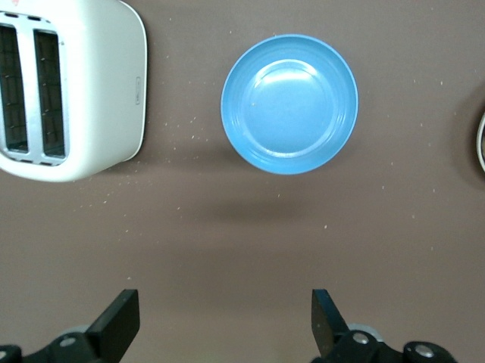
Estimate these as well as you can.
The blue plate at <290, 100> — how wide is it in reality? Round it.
roughly 20 centimetres
